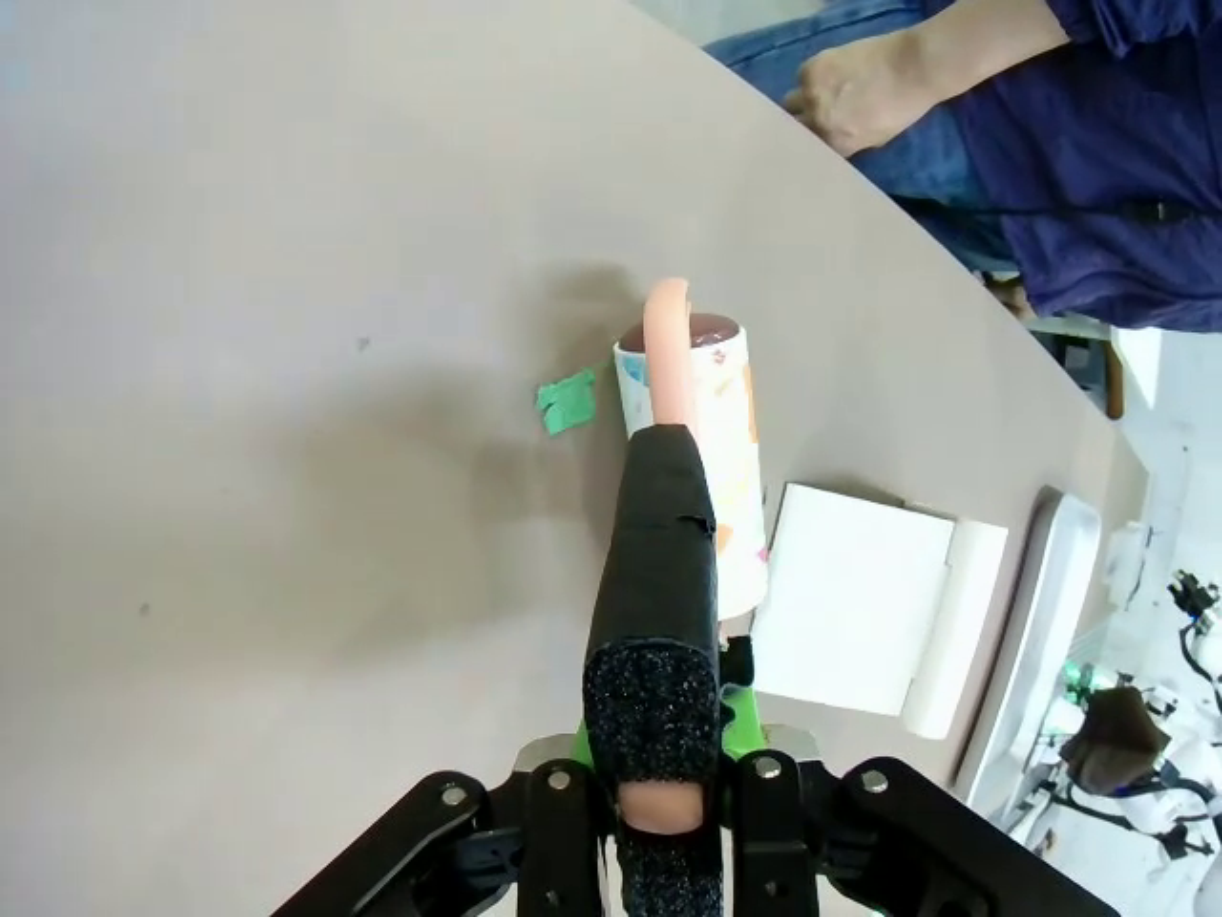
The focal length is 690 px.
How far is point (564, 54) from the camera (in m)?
0.20
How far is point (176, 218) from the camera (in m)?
0.14
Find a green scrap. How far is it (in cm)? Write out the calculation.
Position in the image: (568, 402)
Endpoints: (562, 381), (580, 425)
Apparent size = √((580 − 562)² + (425 − 381)²) = 48 px
Physical size ≈ 1.7 cm
Distance from the camera = focal length × physical size / apparent size = 690 × 1.7 / 48 = 24.4 cm
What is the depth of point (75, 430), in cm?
13.8
